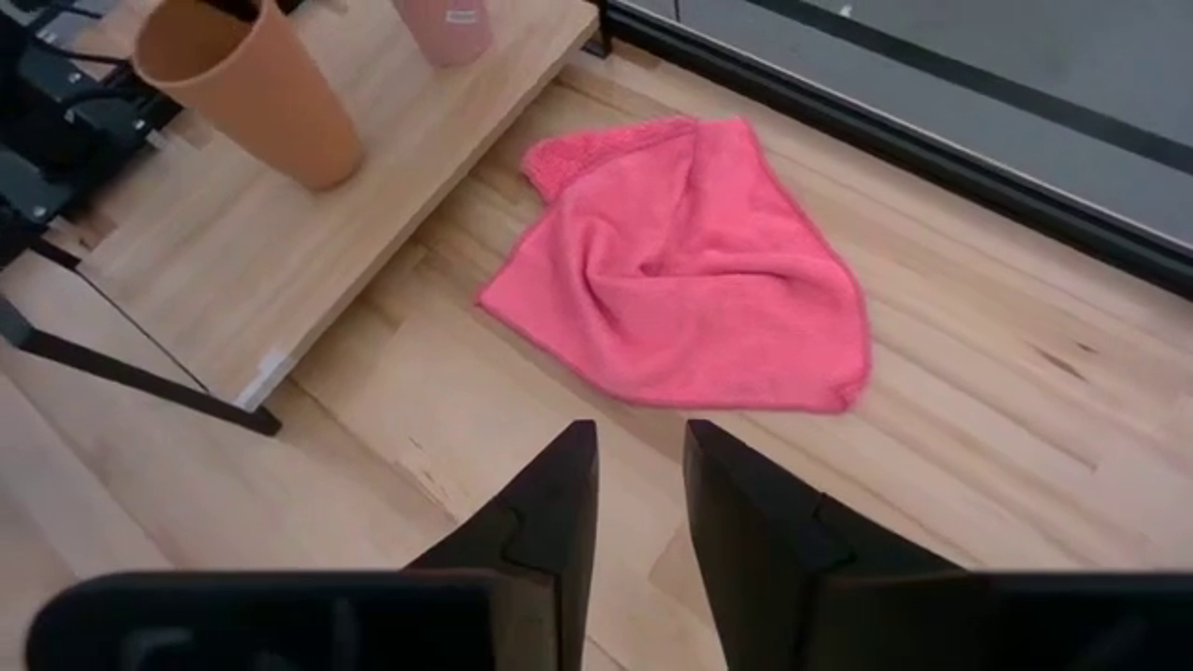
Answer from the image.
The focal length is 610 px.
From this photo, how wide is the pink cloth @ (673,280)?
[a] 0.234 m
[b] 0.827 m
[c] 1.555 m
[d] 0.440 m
[a] 0.234 m
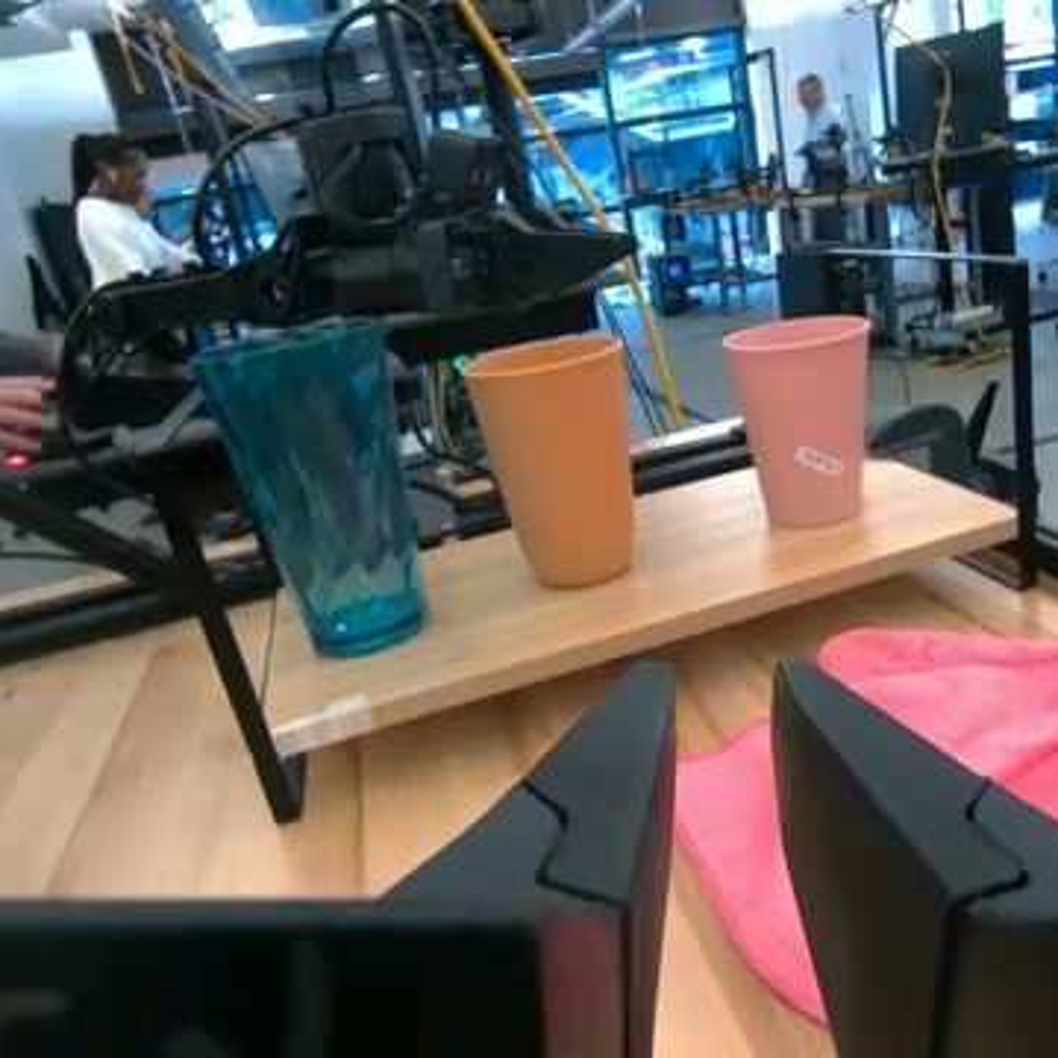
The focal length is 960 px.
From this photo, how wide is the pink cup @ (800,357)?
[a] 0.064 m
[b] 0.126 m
[a] 0.064 m
